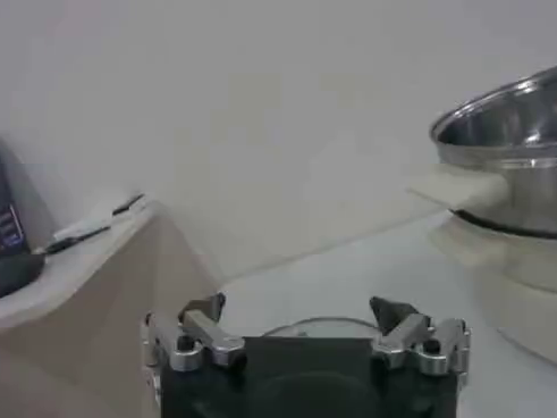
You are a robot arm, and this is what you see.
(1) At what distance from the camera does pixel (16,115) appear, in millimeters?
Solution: About 736 mm.
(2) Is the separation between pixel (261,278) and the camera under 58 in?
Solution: yes
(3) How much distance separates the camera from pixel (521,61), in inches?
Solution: 24.1 in, roughly.
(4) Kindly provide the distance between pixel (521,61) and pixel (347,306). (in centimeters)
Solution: Close to 49.1 cm.
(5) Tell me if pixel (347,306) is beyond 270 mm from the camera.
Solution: yes
